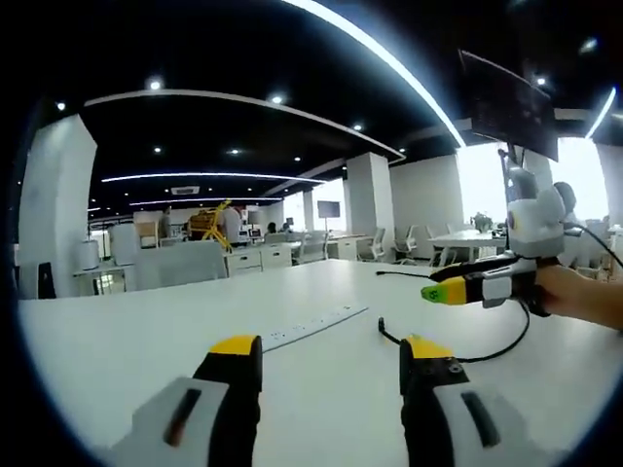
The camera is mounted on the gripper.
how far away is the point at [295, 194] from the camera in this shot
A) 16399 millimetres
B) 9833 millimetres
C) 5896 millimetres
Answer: C) 5896 millimetres
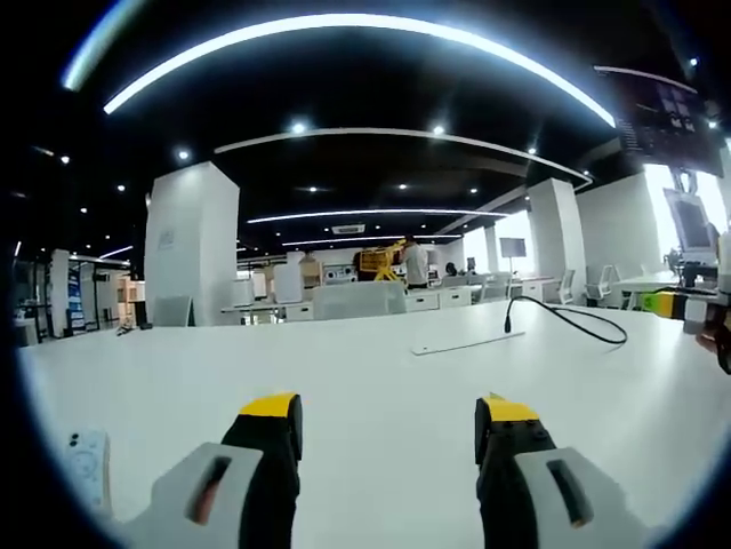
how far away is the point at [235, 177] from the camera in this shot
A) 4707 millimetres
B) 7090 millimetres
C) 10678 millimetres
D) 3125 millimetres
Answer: D) 3125 millimetres
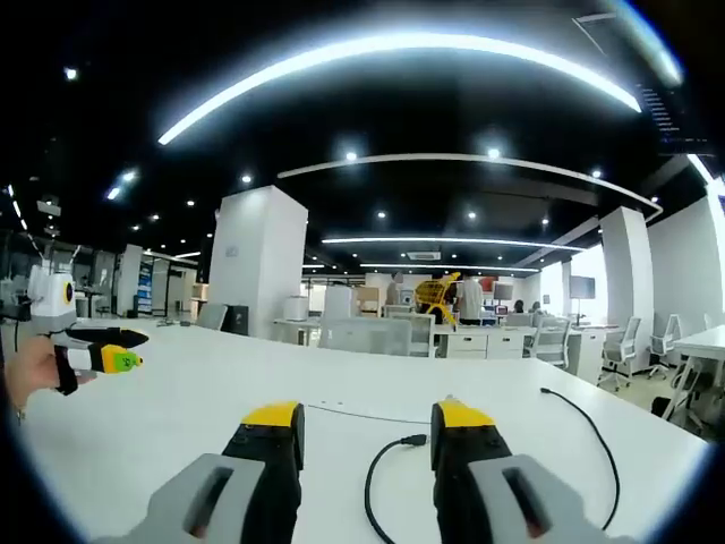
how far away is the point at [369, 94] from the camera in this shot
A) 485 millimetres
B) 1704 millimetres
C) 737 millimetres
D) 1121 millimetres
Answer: B) 1704 millimetres
